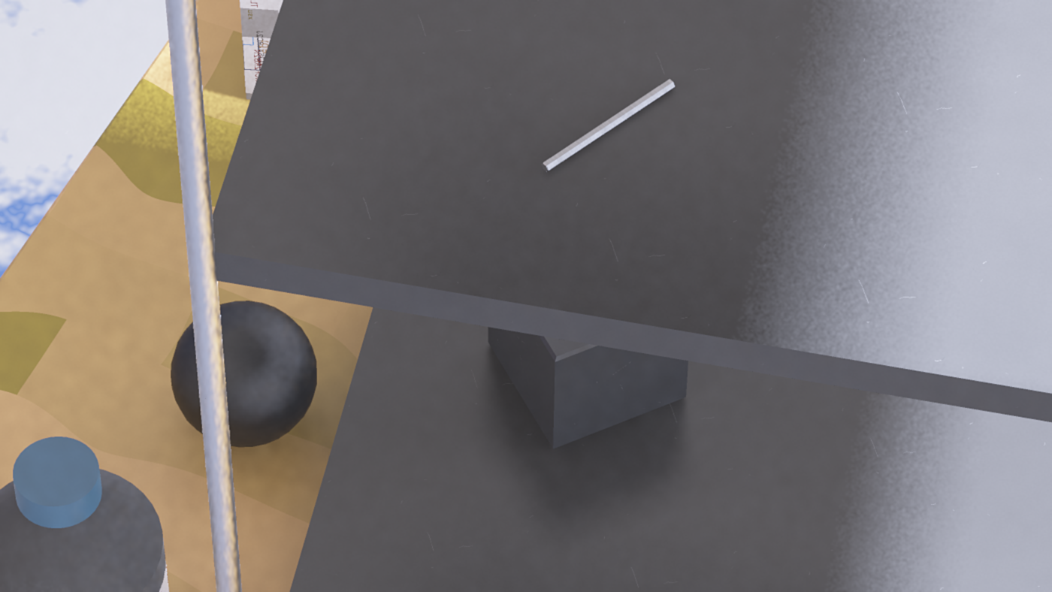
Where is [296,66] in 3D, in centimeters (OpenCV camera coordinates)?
(-7.4, -7.4, 137.7)

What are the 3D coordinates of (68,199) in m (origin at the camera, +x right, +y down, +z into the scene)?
(-0.187, -0.039, 1.739)

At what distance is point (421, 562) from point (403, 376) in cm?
8.8

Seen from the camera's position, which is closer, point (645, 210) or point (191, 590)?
point (645, 210)

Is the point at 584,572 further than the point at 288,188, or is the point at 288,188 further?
the point at 584,572

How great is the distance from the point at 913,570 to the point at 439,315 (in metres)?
0.344

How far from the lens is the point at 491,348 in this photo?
1.676m

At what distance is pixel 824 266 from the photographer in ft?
4.354

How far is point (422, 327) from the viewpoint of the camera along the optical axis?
66.20 inches

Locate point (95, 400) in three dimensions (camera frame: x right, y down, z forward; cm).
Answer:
(-16.9, 4.1, 167.6)

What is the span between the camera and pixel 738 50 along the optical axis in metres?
1.382

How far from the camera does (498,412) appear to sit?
1656mm

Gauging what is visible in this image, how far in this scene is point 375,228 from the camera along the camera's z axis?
1335mm

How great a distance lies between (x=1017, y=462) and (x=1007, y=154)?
30.9 cm

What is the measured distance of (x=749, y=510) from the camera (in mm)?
1628

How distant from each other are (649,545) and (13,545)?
10.24 inches

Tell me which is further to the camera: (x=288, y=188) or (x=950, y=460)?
(x=950, y=460)

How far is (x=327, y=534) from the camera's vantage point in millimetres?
1620

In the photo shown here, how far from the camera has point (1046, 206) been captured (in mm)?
1343

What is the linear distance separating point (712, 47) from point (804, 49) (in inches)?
1.17

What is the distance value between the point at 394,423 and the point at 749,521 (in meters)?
0.144
